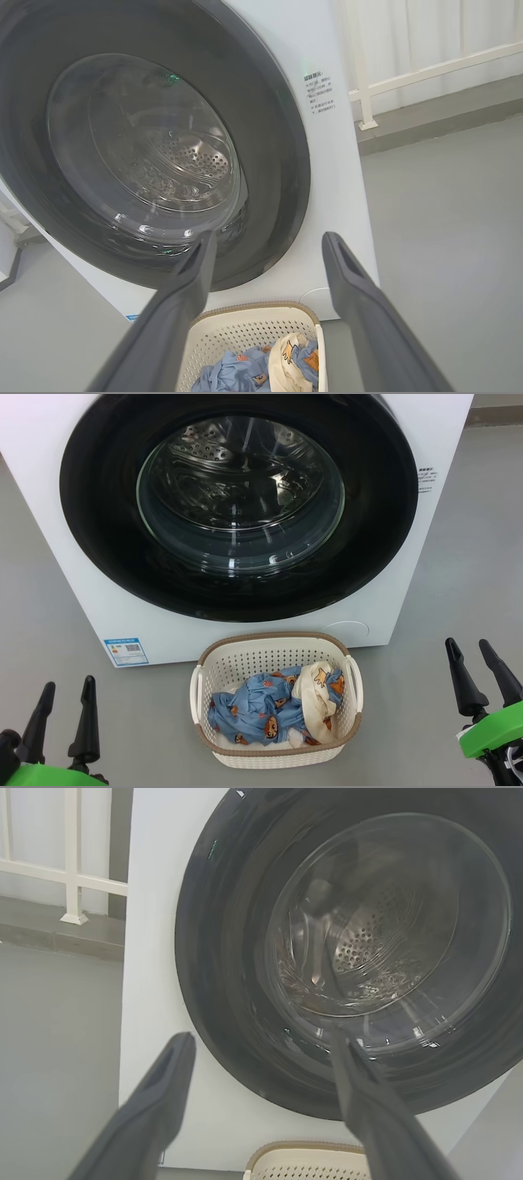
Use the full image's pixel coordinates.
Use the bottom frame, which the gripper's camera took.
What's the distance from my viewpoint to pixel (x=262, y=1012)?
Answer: about 42.9cm
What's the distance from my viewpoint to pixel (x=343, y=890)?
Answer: about 40.7cm
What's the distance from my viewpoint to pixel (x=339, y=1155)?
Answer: about 53.7cm
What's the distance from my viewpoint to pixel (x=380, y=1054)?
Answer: about 47.3cm
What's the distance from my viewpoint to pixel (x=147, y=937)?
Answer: about 37.9cm
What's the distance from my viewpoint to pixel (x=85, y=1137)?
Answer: about 59.4cm
